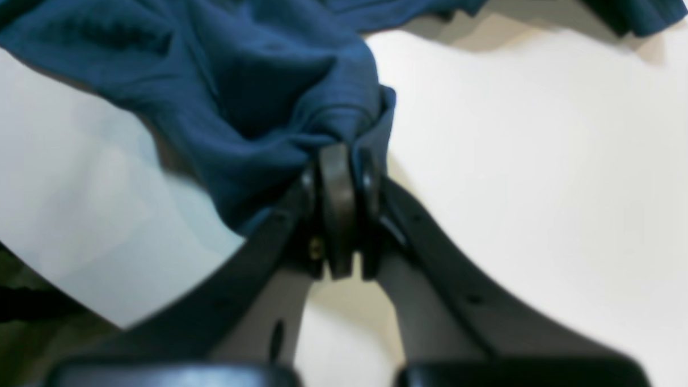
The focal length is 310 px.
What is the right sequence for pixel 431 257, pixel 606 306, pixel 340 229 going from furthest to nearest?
pixel 606 306, pixel 340 229, pixel 431 257

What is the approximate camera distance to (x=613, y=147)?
0.17 meters

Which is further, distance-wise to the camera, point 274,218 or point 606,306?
point 606,306

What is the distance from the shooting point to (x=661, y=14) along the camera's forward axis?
0.17 m

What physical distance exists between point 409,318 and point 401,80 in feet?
0.50

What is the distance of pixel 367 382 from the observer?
16.5 cm

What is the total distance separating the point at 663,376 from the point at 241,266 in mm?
211

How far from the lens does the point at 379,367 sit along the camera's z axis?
165mm

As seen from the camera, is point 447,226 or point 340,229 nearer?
point 340,229

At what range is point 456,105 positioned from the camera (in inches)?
7.17

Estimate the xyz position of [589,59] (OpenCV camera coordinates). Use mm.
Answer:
(143, -78, 177)

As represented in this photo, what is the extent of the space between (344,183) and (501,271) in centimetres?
11.7

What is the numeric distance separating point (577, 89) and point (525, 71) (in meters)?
0.03

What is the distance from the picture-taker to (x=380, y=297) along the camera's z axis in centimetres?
17.1

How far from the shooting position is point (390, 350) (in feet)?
0.54

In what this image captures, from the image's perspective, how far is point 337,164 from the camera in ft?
0.33

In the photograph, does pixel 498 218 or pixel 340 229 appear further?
pixel 498 218

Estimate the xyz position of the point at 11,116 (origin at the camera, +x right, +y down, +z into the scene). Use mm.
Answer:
(-240, -56, 226)

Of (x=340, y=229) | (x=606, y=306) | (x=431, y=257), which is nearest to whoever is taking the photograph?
(x=431, y=257)

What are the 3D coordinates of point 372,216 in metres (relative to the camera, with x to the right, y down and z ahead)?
(0.008, 0.007, 0.090)

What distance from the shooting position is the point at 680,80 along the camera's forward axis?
6.66 inches

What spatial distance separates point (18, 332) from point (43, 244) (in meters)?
1.29

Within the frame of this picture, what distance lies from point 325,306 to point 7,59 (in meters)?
0.30
